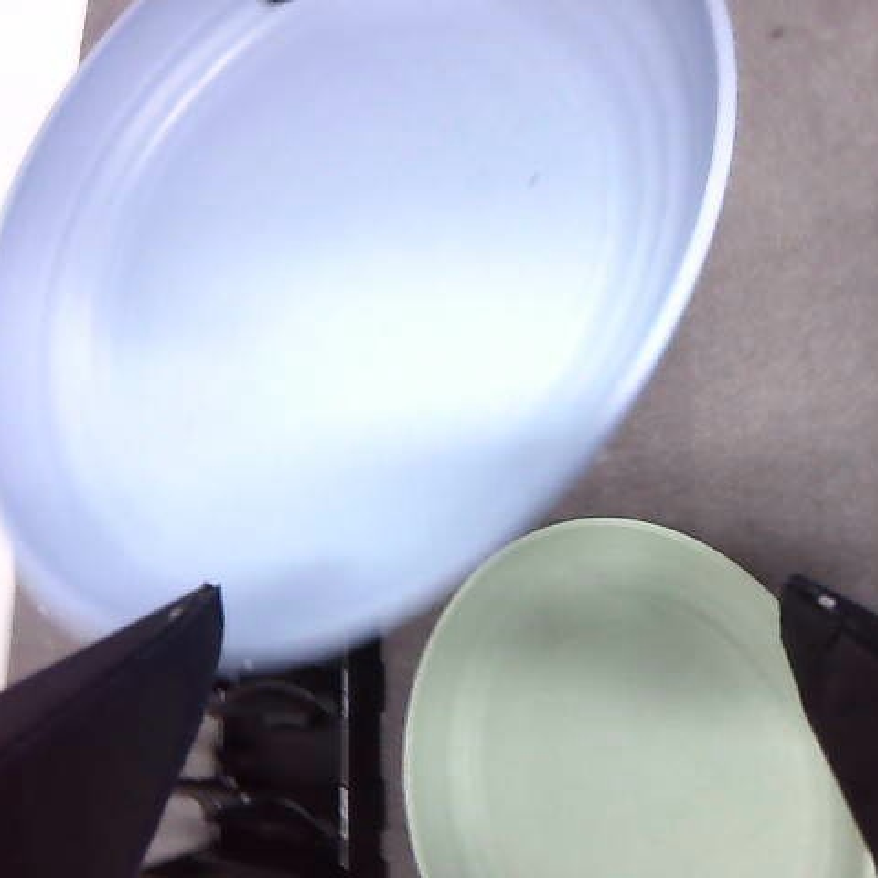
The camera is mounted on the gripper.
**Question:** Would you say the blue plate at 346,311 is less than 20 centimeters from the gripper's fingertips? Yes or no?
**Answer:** Yes

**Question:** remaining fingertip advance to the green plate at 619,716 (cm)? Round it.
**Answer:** 16 centimeters.

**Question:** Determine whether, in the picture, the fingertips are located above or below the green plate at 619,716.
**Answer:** In the picture, the fingertips are above the green plate at 619,716.

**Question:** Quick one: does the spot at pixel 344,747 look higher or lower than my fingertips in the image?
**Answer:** In the image, the spot at pixel 344,747 appears lower than the fingertips.

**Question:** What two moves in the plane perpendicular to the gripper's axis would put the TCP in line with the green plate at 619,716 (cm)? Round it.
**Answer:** It's 5 centimeters to the right and 15 centimeters down.

